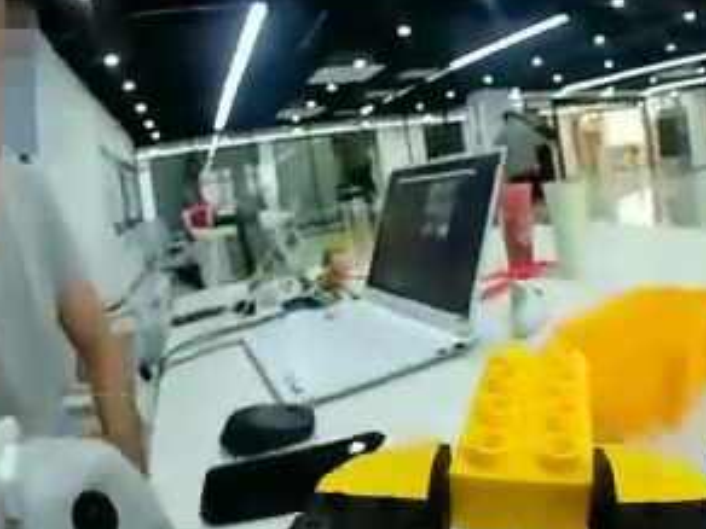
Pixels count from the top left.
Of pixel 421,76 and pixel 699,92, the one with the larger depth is pixel 421,76.
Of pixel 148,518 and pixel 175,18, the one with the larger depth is pixel 175,18.
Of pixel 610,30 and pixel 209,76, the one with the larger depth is pixel 209,76.
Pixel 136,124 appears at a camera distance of twenty-one feet.
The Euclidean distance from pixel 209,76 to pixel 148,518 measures nineteen feet.
